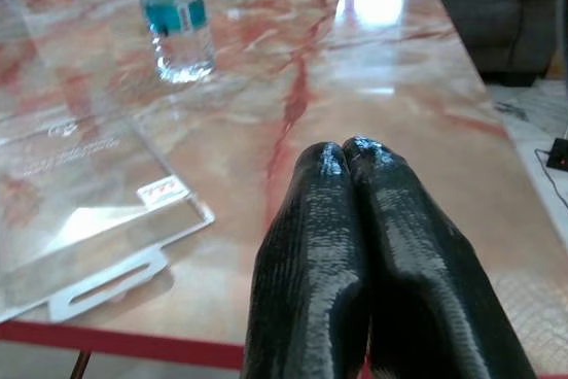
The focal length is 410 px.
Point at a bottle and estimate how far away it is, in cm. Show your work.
Pixel: (173, 9)
Edges: (146, 19), (202, 4)
Span in pixels = sqrt((202 - 146)^2 + (19 - 4)^2) = 58 px
Real span ≈ 4.7 cm
Depth = focal length * real span / span in pixels = 410 * 4.7 / 58 = 33.2 cm
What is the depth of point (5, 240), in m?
0.20
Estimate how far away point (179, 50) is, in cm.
34.7
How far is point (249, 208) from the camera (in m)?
0.22
